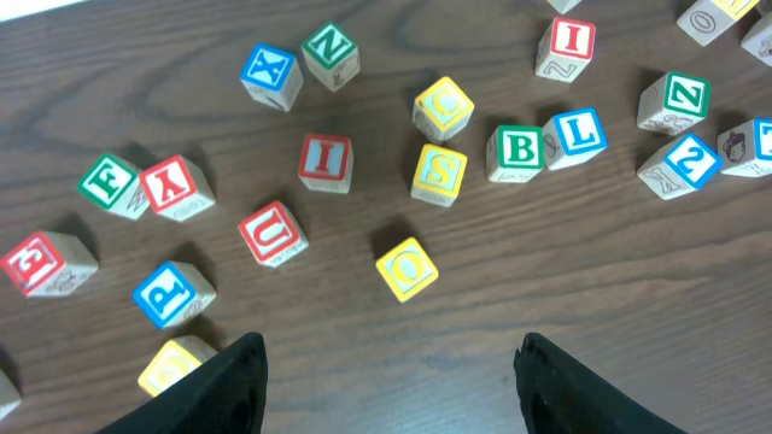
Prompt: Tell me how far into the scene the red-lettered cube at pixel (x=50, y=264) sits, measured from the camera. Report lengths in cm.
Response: 23.9

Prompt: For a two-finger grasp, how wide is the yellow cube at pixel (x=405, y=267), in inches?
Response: 1.2

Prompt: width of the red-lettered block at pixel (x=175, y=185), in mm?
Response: 35

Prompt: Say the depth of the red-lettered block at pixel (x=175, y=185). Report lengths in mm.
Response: 250

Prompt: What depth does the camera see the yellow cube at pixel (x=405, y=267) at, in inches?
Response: 9.5

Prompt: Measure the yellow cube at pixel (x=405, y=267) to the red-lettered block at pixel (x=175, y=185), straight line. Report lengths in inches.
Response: 6.2

